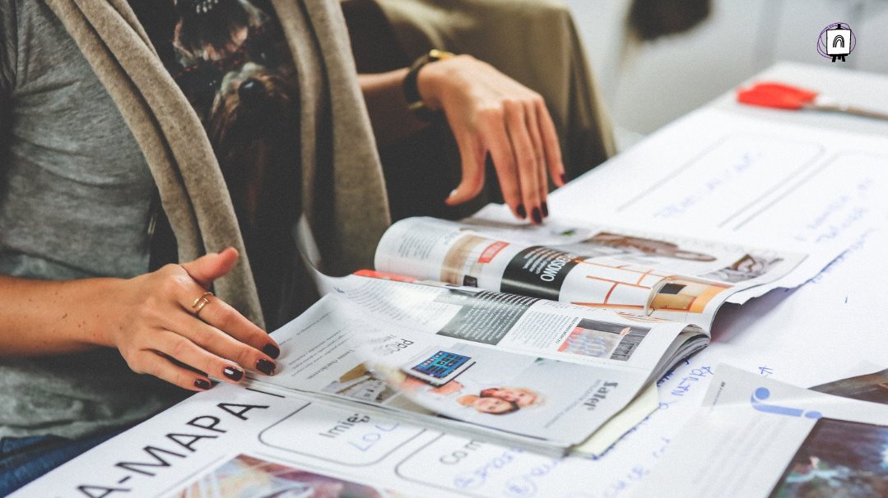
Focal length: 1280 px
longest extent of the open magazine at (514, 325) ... 40.0cm
